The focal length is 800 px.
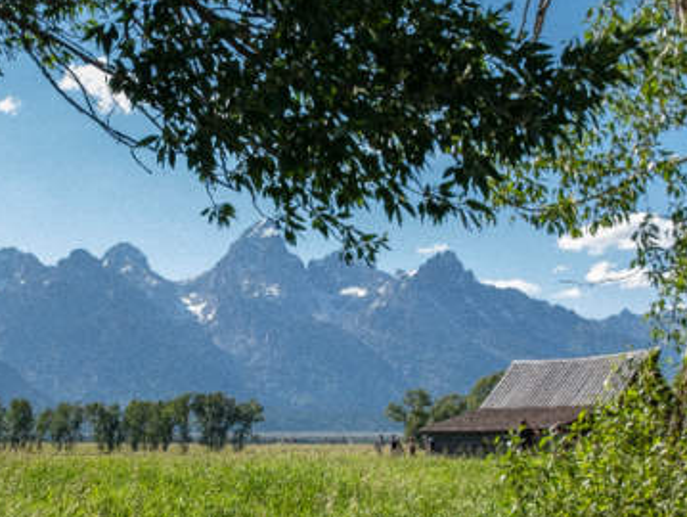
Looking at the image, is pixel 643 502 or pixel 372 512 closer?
pixel 643 502

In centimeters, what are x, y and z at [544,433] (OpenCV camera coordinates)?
(189, 167, 765)

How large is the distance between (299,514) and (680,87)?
6.69 meters

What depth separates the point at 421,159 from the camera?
13.3 ft

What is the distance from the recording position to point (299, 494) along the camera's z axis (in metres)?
11.9

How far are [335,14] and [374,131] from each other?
1.90 ft

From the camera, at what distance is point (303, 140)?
405 centimetres

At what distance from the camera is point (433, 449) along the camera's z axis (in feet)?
188

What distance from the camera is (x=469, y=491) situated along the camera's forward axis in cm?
1324

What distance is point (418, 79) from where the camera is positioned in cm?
388

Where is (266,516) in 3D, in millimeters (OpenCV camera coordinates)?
(-988, 3304, 10077)

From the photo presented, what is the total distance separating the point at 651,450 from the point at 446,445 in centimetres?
5197

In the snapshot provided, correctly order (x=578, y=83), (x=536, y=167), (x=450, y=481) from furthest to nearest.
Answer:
(x=450, y=481) → (x=536, y=167) → (x=578, y=83)

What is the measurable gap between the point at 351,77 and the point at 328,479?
10.6 metres

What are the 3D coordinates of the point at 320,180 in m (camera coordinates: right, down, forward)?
(-0.13, -0.40, 4.25)

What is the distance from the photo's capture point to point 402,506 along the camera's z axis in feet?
33.3

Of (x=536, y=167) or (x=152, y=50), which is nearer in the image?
(x=152, y=50)

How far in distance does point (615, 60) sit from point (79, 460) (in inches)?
750

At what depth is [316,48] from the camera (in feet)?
12.3

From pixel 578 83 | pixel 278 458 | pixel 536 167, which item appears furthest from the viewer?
pixel 278 458

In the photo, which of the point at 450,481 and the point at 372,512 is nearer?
the point at 372,512

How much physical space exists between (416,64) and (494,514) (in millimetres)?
7169

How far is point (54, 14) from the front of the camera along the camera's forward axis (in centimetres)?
692
